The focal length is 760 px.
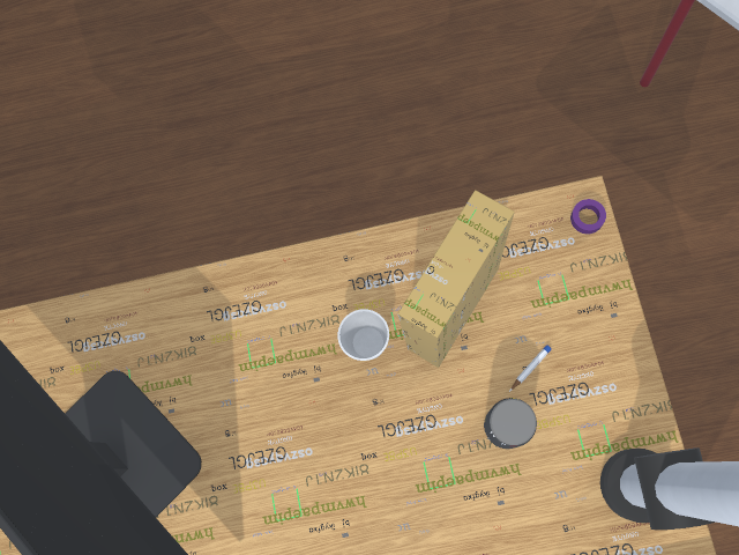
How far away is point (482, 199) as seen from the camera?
3.041ft

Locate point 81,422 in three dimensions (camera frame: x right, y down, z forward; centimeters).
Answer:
(-44.8, 22.5, 118.6)

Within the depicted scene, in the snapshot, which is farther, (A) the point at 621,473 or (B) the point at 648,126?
(B) the point at 648,126

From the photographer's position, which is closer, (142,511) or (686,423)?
(142,511)

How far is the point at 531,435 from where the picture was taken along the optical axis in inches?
40.04

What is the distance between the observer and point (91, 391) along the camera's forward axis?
119.6 centimetres

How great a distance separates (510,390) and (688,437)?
98.7 cm

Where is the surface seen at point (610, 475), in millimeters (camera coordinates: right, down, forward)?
(338, 278, 1072)

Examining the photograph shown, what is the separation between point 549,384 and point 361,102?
4.220 feet

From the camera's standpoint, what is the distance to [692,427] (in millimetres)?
1908

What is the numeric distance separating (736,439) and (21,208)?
6.704 feet

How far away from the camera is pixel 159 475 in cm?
115.5

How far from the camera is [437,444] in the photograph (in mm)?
1138

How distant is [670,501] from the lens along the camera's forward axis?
84.4 centimetres

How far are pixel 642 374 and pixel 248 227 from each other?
4.223 feet

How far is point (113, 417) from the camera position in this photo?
1183mm

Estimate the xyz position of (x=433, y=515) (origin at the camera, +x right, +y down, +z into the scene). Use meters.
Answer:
(0.094, 0.347, 1.115)

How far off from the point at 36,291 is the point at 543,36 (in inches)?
63.83

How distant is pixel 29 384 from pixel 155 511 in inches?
10.37

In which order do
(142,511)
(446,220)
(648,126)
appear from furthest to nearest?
1. (648,126)
2. (446,220)
3. (142,511)

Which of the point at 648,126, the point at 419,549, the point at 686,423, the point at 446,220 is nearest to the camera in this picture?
the point at 419,549

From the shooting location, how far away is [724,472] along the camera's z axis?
696mm
